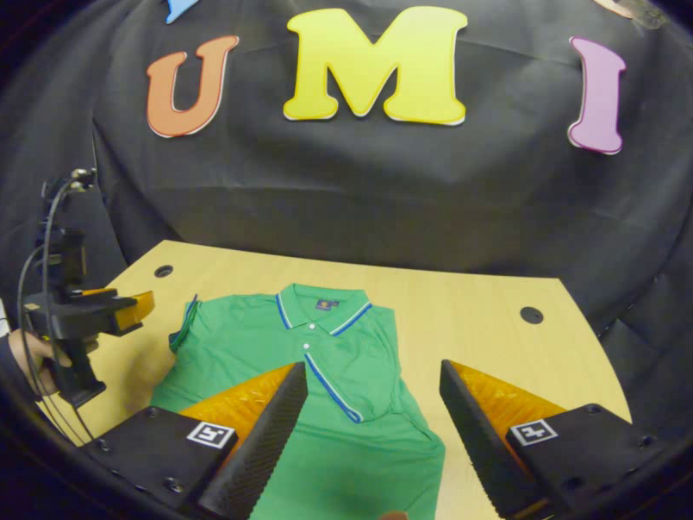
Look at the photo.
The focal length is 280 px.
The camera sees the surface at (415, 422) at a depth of 29.5 centimetres.
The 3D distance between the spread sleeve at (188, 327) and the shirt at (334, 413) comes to 30.7 centimetres.
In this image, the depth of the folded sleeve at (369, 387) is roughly 35.0 centimetres.
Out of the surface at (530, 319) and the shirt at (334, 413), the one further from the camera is the surface at (530, 319).
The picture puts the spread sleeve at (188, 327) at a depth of 43.2 centimetres.
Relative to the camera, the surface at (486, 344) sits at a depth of 41.2 centimetres.
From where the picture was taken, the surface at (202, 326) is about 44.4 centimetres away.
